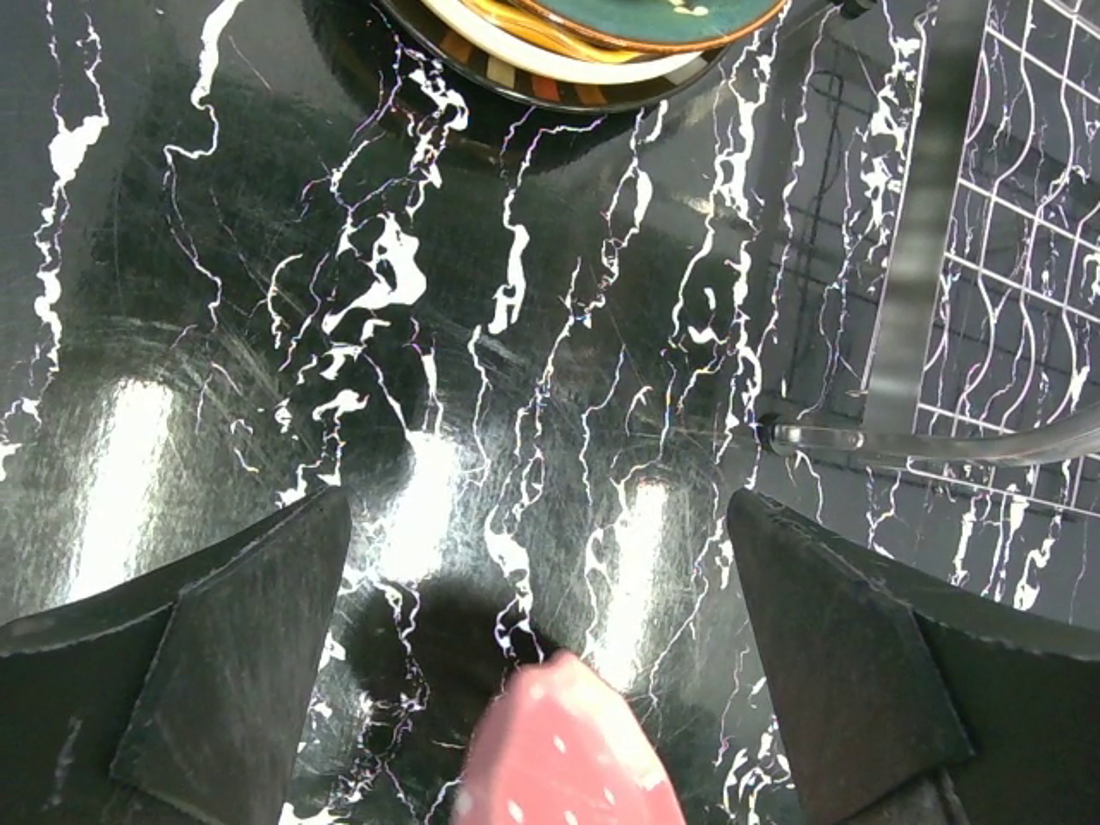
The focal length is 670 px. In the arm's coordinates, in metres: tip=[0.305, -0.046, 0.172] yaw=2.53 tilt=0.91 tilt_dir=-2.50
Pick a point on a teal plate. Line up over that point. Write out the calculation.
Teal plate: at (605, 30)
Going straight down, the gripper lands at: (409, 453)
Offset right in the picture ≈ 0.057 m
Offset up in the picture ≈ 0.161 m
Picture right, in the arm's axes = (cos(yaw), sin(yaw)) = (cos(2.53), sin(2.53)) = (-0.819, 0.574)
Picture up, in the arm's axes = (-sin(yaw), cos(yaw)) = (-0.574, -0.819)
Move = offset right × picture right + offset up × picture up = 0.057 × (-0.819, 0.574) + 0.161 × (-0.574, -0.819) = (-0.139, -0.099) m
New position = tip + move = (0.305, -0.046) + (-0.139, -0.099) = (0.166, -0.145) m
Length of the move = √((-0.139)² + (-0.099)²) = 0.171 m
Lined up to begin with (within 0.02 m)? 0.171 ≥ 0.02, so no
